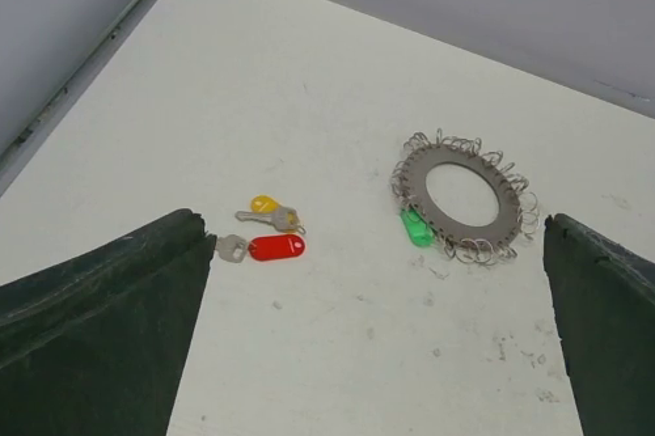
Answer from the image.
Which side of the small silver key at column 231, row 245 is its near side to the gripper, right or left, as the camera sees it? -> Right.
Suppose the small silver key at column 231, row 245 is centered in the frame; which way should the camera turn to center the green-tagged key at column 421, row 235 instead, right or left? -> Right.
